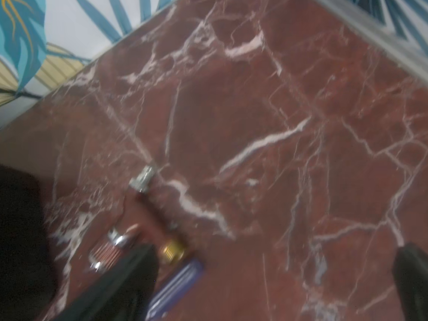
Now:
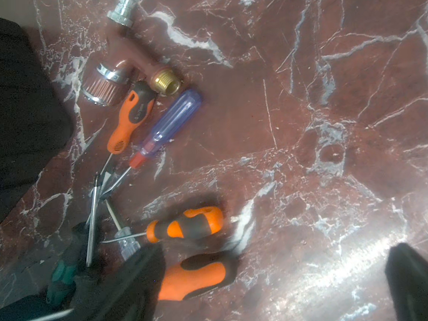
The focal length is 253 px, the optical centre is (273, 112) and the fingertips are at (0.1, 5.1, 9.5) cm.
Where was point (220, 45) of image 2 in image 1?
[226, 217]
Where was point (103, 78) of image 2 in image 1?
[111, 242]
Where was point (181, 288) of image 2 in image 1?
out of view
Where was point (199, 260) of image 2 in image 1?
out of view
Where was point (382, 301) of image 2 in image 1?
out of view
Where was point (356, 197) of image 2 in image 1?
out of view
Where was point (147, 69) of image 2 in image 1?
[157, 236]
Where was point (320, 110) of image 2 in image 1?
[314, 290]
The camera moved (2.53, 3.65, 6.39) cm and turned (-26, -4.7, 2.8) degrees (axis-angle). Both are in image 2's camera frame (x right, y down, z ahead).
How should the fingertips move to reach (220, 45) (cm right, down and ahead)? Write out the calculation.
In image 1: (226, 217)
Lens distortion: small, but non-square pixels can throw off triangulation
Depth ~ 25.0 cm
Right of the camera ~ -5.3 cm
Down from the camera ~ -6.2 cm
From the fingertips = (right, down, depth) - fingertips = (-5.3, -6.2, 25.0) - (0.1, 5.1, 9.5) = (-5.4, -11.3, 15.5) cm
If I closed now, would that point be between the fingertips? no
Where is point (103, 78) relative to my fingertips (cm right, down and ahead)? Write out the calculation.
In image 1: (111, 242)
Lens distortion: small
Without the rotation = (111, 242) rotated by (26, 4.7, -2.8) degrees = (158, 121)
Disparity in x = 158 - 103 = 55 px
Pixels from centre = 158 - 273 = -115 px
Depth = (focal length * move right - pixels from centre * move ahead) / disparity = (253 * 2.53 - (-115) * 6.39) / 55 = (640.09 - (-734.85)) / 55 = 1374.94 / 55 = 25.0 cm
Right of the camera ~ -16.8 cm
Down from the camera ~ -3.2 cm
From the fingertips = (right, down, depth) - fingertips = (-16.8, -3.2, 25.0) - (0.1, 5.1, 9.5) = (-16.9, -8.3, 15.5) cm
If I closed now, would that point be between the fingertips? no
